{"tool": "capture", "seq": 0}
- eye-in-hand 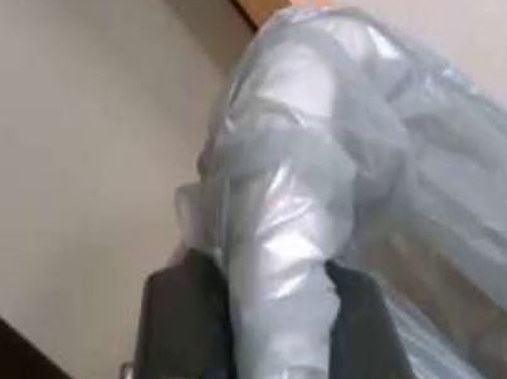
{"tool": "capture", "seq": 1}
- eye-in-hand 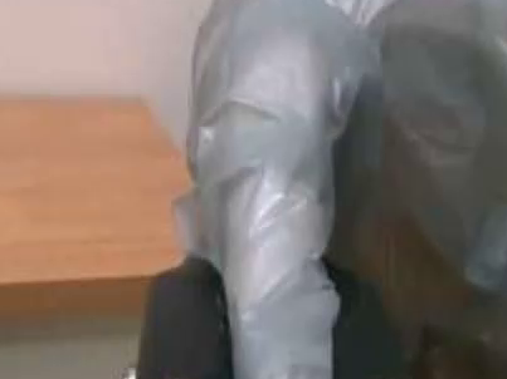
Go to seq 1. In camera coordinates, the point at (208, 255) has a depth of 12.9 cm.
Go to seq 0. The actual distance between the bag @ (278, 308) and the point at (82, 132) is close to 14.1 cm.
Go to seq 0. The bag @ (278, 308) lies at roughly 11.1 cm from the camera.
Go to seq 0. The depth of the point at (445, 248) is 15.5 cm.
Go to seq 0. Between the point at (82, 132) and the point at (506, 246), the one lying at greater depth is the point at (82, 132).
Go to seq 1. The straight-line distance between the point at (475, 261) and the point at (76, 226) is 21.9 cm.
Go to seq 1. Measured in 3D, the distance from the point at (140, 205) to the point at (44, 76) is 26.5 cm.
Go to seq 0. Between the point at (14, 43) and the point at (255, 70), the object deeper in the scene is the point at (14, 43).
